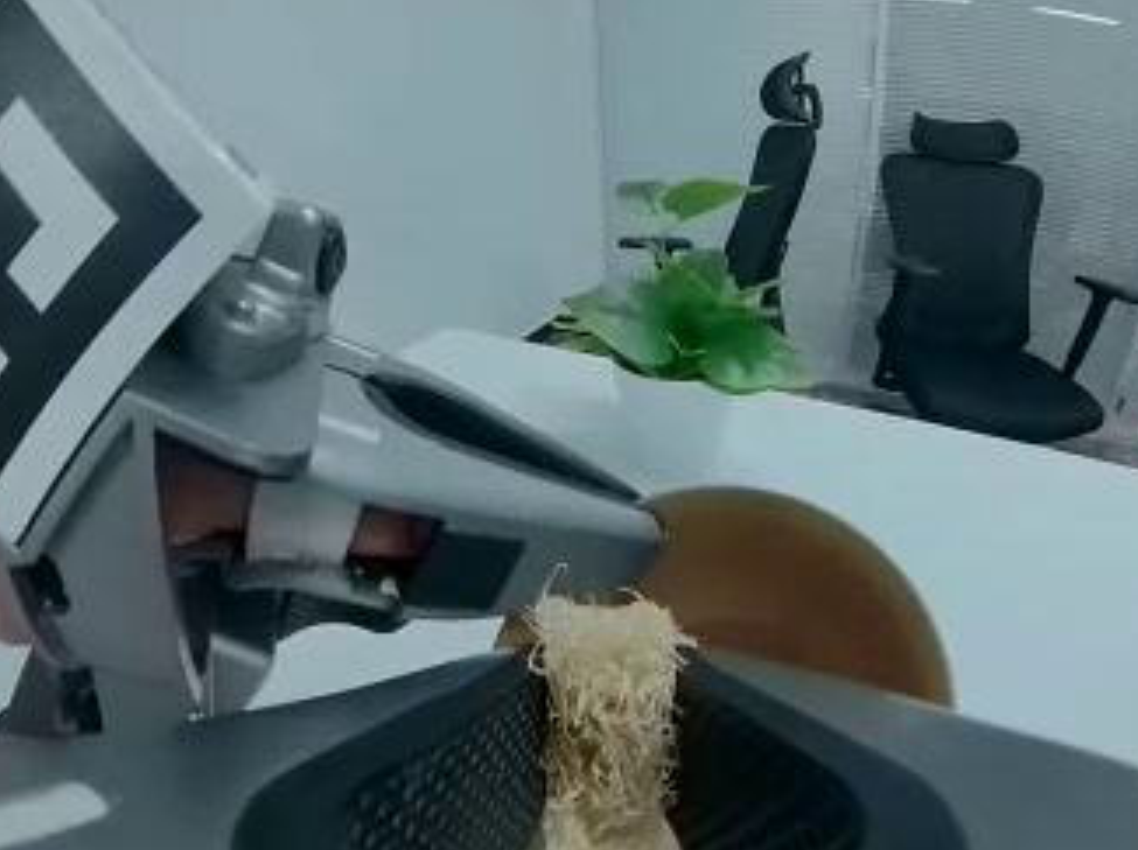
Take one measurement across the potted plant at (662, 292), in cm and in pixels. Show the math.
Real span ~ 23.0 cm
Edge pixels: (627, 182), (712, 442)
Span in pixels = sqrt((712 - 627)**2 + (442 - 182)**2) = 274 px
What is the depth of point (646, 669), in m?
0.087
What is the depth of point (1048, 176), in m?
1.372
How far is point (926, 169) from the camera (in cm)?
135.9
